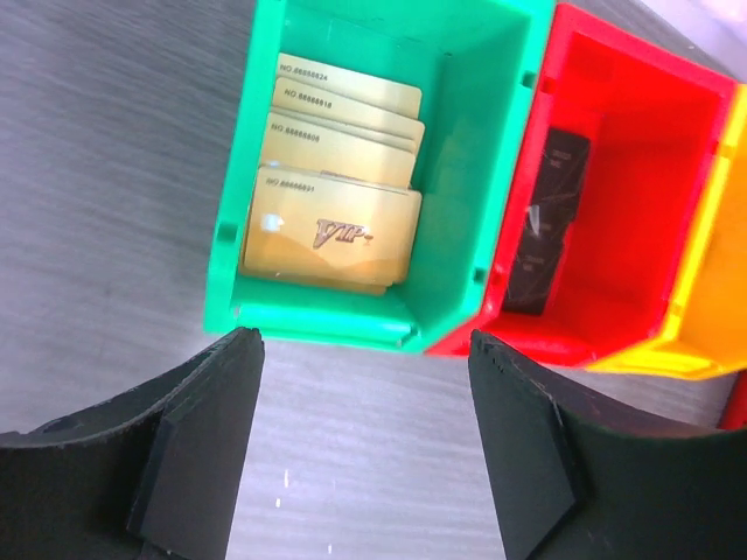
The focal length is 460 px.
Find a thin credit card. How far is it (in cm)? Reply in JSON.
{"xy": [392, 140], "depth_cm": 25.5}
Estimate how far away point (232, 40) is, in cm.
23.0
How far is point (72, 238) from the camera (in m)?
0.227
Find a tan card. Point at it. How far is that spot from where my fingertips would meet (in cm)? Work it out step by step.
Where the fingertips would meet: at (364, 338), depth ~ 14.9 cm
Tan card: at (299, 145), depth ~ 23.8 cm
Forward = object depth - fingertip depth = 23.8 - 14.9 = 8.9 cm
Right of the fingertips ~ -3.6 cm
Down from the fingertips ~ -9.0 cm
Distance = sqrt(forward**2 + right**2 + down**2) = sqrt(8.9**2 + (-3.6)**2 + (-9.0)**2) = 13.2 cm
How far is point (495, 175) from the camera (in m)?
0.203
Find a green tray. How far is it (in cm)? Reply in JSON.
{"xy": [470, 53], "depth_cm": 23.6}
